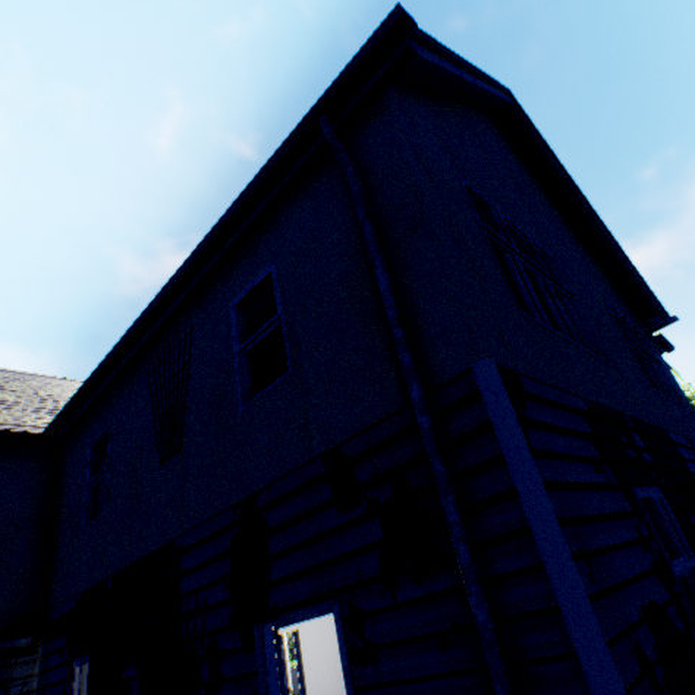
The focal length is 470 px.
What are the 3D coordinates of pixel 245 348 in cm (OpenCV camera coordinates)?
(-125, 1, 595)

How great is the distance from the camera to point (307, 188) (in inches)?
223

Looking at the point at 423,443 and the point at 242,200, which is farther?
the point at 242,200

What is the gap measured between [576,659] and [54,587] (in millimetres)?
9558

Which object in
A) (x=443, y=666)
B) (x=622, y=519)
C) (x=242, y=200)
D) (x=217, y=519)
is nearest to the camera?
(x=443, y=666)

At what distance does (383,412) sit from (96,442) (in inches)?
282

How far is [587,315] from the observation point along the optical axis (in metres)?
6.94

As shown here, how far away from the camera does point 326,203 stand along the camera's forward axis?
5303 mm

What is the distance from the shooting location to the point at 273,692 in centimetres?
336

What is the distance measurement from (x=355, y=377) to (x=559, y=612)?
2.41 metres

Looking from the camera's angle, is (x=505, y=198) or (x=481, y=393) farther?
(x=505, y=198)

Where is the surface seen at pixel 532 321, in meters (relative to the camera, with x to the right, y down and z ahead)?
(1.93, -0.27, 4.72)

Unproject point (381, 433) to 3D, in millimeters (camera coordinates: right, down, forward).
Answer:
(302, 722, 3943)

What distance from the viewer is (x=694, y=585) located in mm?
4484

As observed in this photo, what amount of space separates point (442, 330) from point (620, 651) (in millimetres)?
2366

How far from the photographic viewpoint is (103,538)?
780cm

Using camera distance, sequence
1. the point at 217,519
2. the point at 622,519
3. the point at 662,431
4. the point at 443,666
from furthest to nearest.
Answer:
the point at 662,431, the point at 217,519, the point at 622,519, the point at 443,666

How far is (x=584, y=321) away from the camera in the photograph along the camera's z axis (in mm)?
6757

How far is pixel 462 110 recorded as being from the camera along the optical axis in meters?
8.14

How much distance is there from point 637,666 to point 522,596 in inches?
30.0

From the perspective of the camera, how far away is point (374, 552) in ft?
12.2

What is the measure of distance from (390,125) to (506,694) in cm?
480

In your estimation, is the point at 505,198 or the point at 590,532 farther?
the point at 505,198
